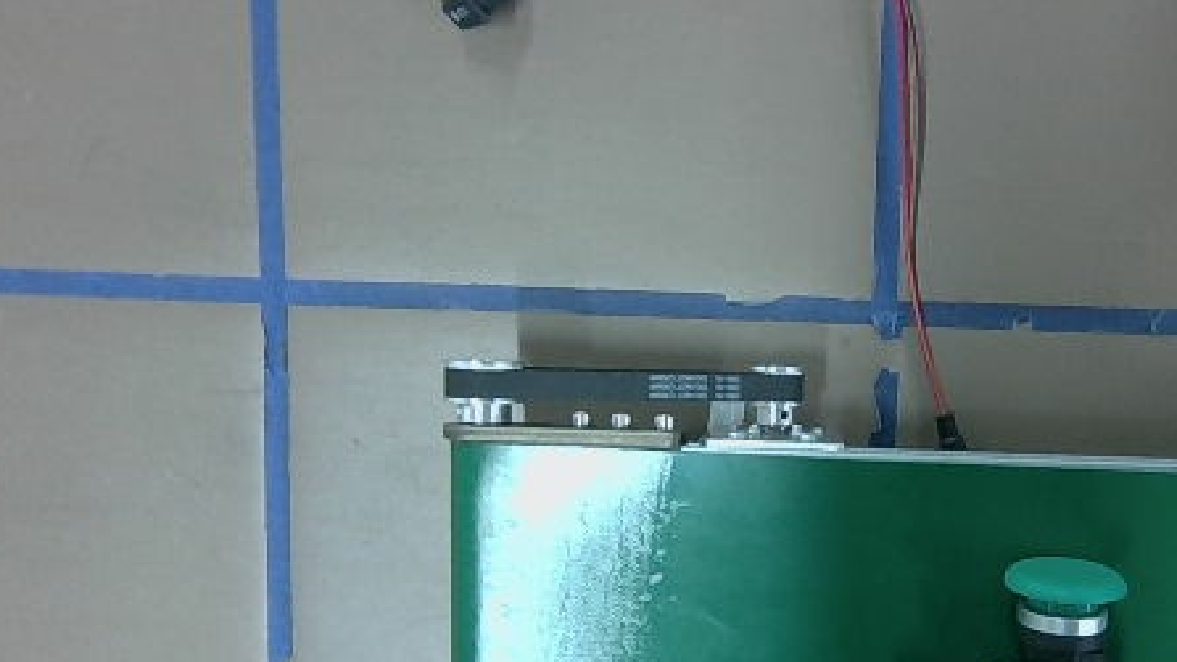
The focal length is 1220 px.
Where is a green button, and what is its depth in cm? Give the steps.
Position in the image: (1056, 584)
Edge pixels: (1006, 585), (1125, 585)
Size in pixels = 1125 − 1006 = 119 px
Real size ≈ 3.9 cm
Distance = focal length × real size ÷ size in pixels = 1220 × 3.9 ÷ 119 = 40.0 cm
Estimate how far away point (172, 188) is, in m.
0.472
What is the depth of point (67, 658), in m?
0.500
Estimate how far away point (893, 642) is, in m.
0.415
